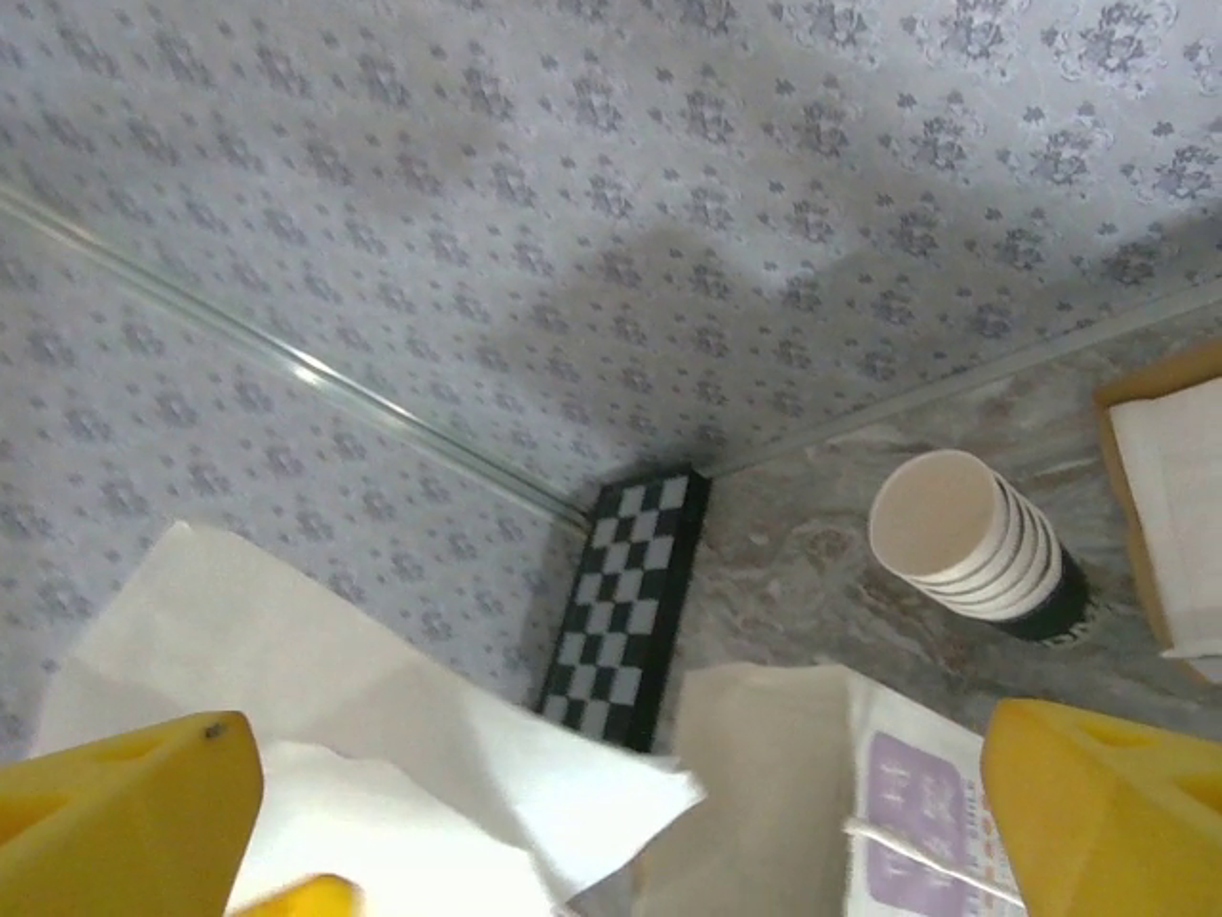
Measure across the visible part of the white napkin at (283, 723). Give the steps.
Actual size ≈ 16.5 cm
Edge pixels: (94, 623), (589, 885)
Size in pixels = √((589 − 94)² + (885 − 623)²) = 560 px
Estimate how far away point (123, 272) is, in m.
0.840
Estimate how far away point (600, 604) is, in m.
0.929
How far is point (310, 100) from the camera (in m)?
0.627
